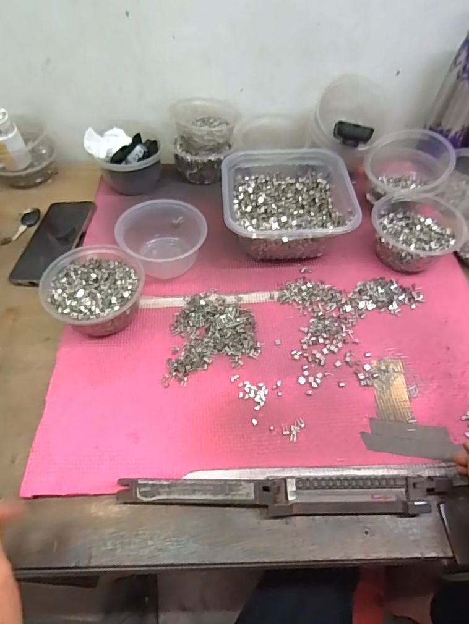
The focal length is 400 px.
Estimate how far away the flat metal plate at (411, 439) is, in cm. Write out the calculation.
Edge pixels: (360, 434), (461, 447)
Real size ≈ 10.5 cm
Size in the image = sqrt((461 - 360)^2 + (447 - 434)^2) = 102 px
Distance = focal length * real size / size in the image = 400 * 10.5 / 102 = 41.2 cm
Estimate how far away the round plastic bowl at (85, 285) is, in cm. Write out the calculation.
Edge pixels: (38, 291), (142, 291)
Real size ≈ 12.6 cm
Size in the image = 142 - 38 = 104 px
Distance = focal length * real size / size in the image = 400 * 12.6 / 104 = 48.5 cm
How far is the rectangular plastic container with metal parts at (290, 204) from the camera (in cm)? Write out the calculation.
Edge pixels: (222, 211), (361, 211)
Real size ≈ 19.9 cm
Size in the image = 361 - 222 = 139 px
Distance = focal length * real size / size in the image = 400 * 19.9 / 139 = 57.3 cm
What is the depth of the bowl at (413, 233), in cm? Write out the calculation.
Edge pixels: (374, 232), (467, 232)
Real size ≈ 12.7 cm
Size in the image = 467 - 374 = 93 px
Distance = focal length * real size / size in the image = 400 * 12.7 / 93 = 54.6 cm
